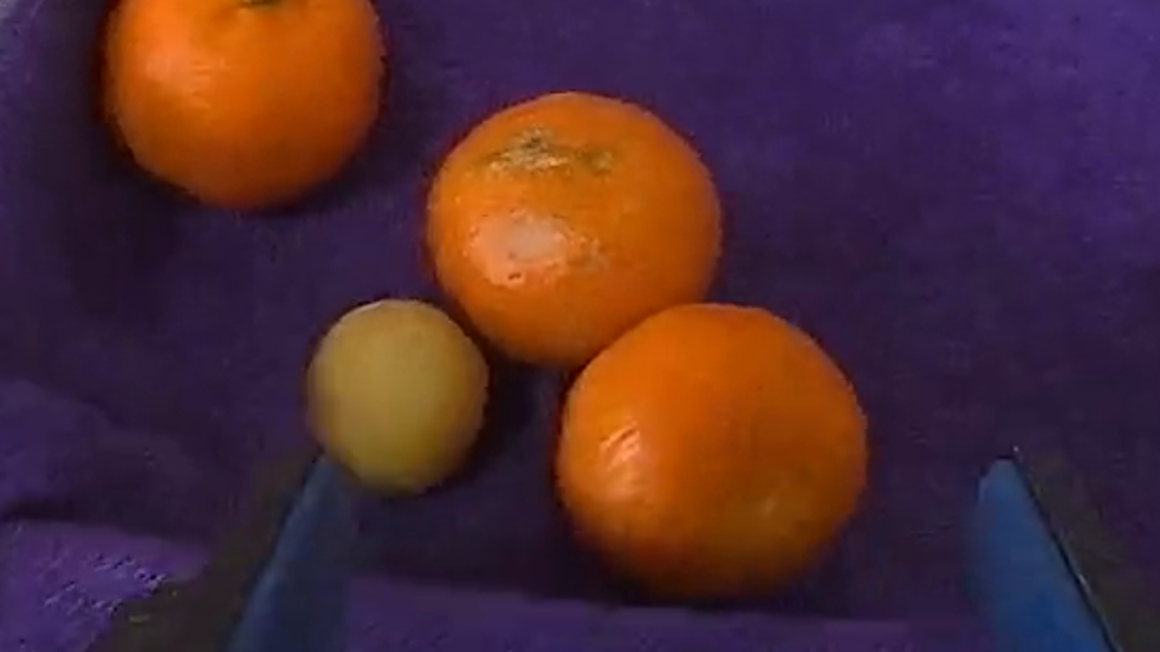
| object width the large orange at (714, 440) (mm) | 38 |
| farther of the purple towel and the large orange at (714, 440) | purple towel |
